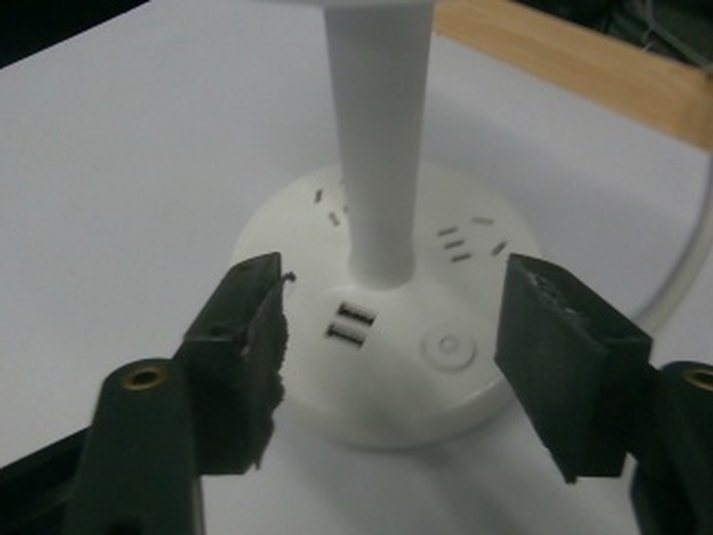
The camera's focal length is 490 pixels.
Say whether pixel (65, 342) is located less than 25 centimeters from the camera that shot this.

yes

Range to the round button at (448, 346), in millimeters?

155 millimeters

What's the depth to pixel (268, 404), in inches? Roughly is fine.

3 inches

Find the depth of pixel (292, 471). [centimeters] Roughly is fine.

16 centimeters

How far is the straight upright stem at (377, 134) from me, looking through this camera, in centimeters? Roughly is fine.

12 centimeters

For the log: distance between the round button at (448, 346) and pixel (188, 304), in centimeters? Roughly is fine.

11 centimeters

